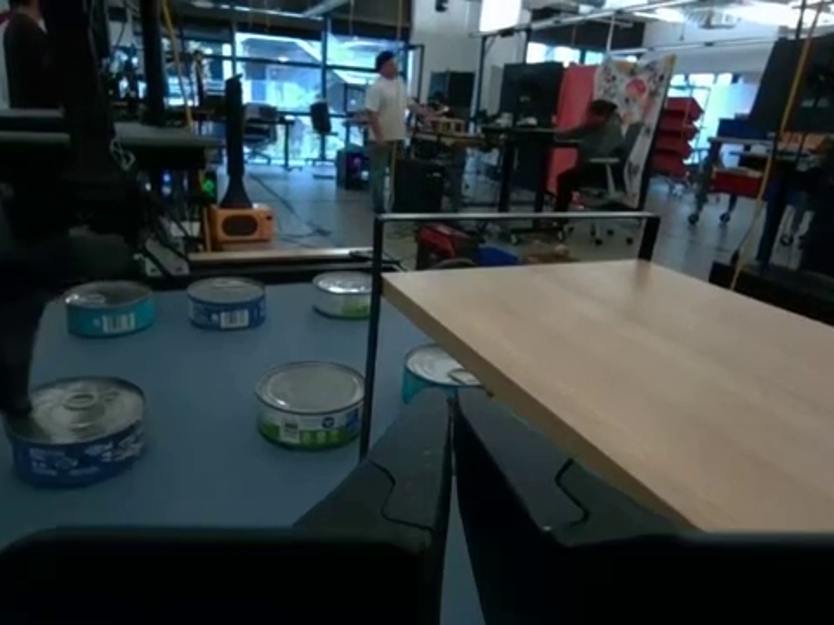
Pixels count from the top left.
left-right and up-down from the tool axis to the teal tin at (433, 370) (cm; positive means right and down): 2.1, 15.3
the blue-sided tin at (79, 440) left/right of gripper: left
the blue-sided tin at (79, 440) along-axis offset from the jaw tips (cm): 20.3
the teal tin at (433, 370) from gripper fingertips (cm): 36.5
